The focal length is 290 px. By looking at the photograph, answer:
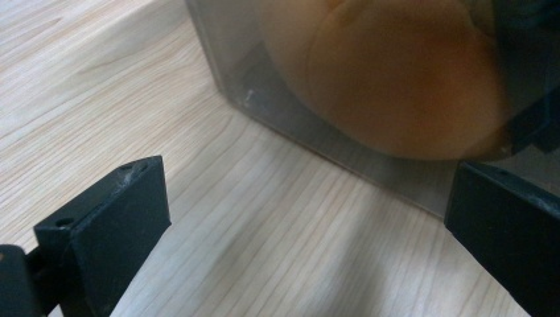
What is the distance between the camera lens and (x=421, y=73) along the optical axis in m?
0.076

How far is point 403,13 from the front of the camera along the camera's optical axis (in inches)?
2.69

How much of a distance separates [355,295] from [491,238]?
5.9 cm

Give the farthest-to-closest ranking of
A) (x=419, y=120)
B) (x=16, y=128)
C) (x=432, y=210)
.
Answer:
(x=16, y=128)
(x=432, y=210)
(x=419, y=120)

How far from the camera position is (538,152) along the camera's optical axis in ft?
0.249

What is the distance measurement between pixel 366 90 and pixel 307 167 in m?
0.064

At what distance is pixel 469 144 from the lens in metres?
0.084

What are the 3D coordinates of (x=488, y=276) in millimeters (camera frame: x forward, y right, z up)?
(120, 88, -50)

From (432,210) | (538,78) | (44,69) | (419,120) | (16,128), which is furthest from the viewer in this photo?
(44,69)

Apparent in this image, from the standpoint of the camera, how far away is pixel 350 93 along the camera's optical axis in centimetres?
9.2

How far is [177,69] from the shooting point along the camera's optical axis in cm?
17.8

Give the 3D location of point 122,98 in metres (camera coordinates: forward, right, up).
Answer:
(0.165, -0.091, 0.035)

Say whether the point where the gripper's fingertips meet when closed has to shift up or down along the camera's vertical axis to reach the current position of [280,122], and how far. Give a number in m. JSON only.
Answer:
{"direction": "up", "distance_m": 0.026}

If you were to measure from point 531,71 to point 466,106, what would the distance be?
0.049 ft

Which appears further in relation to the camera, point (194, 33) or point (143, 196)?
point (194, 33)

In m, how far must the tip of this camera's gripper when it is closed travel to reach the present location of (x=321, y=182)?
0.030

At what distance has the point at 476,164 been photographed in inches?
3.22

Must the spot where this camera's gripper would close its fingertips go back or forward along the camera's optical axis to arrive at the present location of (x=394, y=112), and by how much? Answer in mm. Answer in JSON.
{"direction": "back", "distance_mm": 24}

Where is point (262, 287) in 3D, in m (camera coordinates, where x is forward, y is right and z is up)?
(0.117, -0.007, -0.052)

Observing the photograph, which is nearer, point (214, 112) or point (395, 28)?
point (395, 28)

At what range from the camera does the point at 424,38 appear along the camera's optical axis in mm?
70

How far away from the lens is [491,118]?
0.075 m

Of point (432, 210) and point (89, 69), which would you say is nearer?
point (432, 210)

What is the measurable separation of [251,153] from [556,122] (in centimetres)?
11.4

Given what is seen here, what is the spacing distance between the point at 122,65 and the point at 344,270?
0.572ft

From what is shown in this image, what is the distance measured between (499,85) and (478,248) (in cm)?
4.4

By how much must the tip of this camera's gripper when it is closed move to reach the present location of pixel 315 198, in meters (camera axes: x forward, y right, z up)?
(0.023, 0.007, -0.012)
